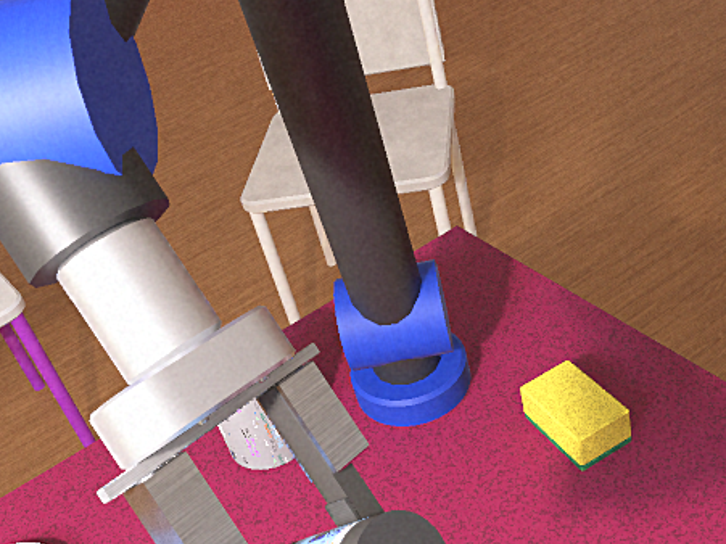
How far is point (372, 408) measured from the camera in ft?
2.949

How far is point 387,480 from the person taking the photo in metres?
0.853

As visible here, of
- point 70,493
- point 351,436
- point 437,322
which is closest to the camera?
point 351,436

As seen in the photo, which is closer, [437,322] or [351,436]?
[351,436]

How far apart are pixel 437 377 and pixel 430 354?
3.1cm

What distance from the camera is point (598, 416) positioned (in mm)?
801

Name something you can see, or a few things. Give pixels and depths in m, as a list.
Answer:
- sponge (577, 414): 0.808 m

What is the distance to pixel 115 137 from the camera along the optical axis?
0.384 m

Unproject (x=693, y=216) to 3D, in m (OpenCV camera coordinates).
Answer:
(0.814, -0.137, 2.295)

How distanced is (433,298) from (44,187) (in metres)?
0.510

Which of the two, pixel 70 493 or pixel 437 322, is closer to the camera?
pixel 437 322

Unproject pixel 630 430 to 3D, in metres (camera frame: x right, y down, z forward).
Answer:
(0.232, 0.138, 0.813)

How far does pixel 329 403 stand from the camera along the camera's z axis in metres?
0.419

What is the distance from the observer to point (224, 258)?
2641 millimetres

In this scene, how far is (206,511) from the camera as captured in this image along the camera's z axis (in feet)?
1.216

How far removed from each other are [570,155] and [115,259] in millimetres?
2394

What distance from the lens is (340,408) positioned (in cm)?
42.1

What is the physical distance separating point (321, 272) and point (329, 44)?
1.859m
